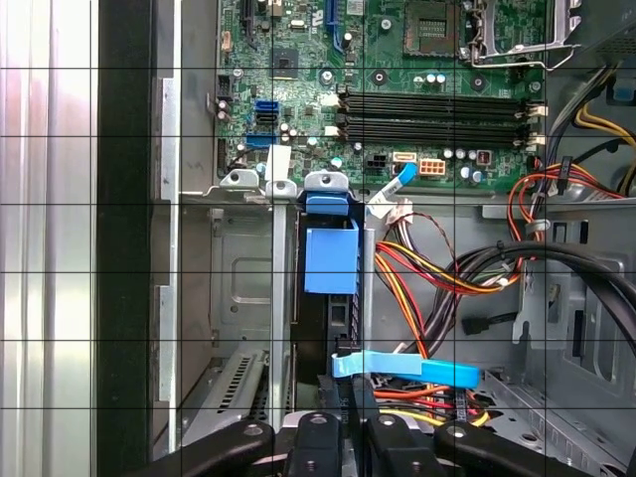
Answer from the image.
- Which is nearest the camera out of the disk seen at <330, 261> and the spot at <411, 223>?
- the disk seen at <330, 261>
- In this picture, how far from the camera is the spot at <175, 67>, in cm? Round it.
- 14 cm
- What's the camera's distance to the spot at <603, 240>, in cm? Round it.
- 23 cm
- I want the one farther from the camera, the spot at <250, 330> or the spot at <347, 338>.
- the spot at <250, 330>
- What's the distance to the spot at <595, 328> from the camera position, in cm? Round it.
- 30 cm
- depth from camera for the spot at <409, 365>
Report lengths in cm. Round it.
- 15 cm
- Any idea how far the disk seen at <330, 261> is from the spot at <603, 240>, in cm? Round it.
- 18 cm
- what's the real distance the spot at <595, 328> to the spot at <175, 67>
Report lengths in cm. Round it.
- 33 cm
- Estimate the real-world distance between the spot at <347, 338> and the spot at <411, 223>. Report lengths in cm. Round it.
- 15 cm
